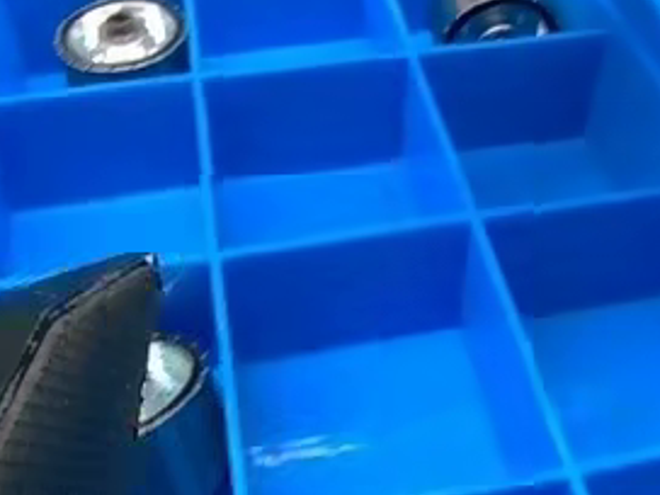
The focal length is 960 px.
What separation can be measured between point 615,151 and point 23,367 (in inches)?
7.38

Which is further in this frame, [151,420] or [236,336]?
[236,336]

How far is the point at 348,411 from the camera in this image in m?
0.198

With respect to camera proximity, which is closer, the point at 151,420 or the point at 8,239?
the point at 151,420

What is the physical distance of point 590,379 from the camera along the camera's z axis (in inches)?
8.02

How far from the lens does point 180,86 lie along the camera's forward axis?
0.219 metres

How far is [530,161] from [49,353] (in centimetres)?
18.6

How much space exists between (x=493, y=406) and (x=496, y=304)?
2.5 cm

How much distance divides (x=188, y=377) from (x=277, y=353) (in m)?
0.034

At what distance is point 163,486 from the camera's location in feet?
0.551

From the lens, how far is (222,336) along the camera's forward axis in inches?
6.68

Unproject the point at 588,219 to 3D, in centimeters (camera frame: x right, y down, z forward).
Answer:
(5.3, -0.6, 19.3)

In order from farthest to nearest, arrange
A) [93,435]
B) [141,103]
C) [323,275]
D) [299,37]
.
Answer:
[299,37] > [141,103] > [323,275] > [93,435]

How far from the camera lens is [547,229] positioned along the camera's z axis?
0.193 m

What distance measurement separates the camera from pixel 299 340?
204 mm

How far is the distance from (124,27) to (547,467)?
15.5 centimetres

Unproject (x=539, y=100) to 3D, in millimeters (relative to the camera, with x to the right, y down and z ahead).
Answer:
(54, -38, 241)

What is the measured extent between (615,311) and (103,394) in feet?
0.490

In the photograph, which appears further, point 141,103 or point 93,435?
point 141,103

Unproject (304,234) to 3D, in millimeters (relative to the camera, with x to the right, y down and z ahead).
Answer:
(-6, -3, 231)

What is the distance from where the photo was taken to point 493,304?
17.9cm

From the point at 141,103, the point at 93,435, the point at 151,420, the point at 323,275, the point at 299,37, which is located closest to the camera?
the point at 93,435

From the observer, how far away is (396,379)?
203 millimetres
